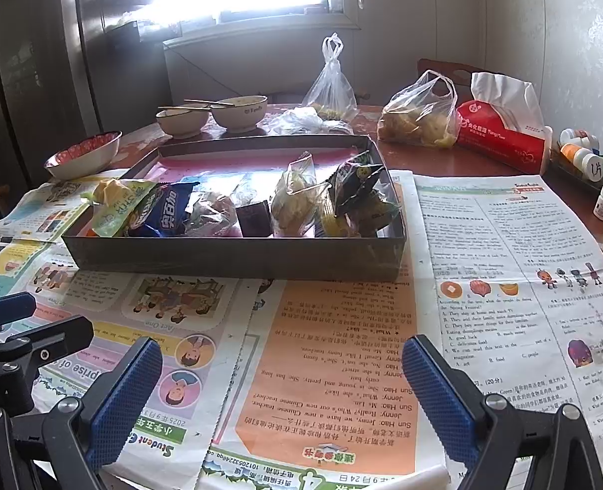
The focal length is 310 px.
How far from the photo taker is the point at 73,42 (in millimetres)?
604

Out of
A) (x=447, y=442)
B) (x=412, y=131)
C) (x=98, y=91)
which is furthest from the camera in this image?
(x=98, y=91)

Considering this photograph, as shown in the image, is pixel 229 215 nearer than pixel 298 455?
No

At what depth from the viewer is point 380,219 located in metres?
0.232

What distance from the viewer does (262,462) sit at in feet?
0.405

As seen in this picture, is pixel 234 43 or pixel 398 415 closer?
pixel 398 415

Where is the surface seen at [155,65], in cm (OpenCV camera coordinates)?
(-64.1, -81.4, 108.5)

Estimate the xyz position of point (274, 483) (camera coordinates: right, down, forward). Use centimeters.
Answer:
(-1.1, 11.4, 11.4)

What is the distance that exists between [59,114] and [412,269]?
1133 millimetres

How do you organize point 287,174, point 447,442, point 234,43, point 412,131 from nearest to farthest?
point 447,442
point 287,174
point 412,131
point 234,43

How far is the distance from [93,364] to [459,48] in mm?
1606

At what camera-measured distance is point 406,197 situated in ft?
1.039

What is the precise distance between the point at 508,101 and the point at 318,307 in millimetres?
476

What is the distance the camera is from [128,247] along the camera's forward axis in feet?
0.717

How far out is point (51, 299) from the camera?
212mm

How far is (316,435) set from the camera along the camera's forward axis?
0.446ft

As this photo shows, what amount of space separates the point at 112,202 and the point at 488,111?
561mm

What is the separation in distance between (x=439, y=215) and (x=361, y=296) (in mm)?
147

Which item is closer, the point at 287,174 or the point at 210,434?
the point at 210,434

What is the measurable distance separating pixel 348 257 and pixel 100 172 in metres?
0.489

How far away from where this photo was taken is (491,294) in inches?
8.11

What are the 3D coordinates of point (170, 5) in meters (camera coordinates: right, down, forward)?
(-0.570, -1.099, 0.974)

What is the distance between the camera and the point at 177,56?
1168mm
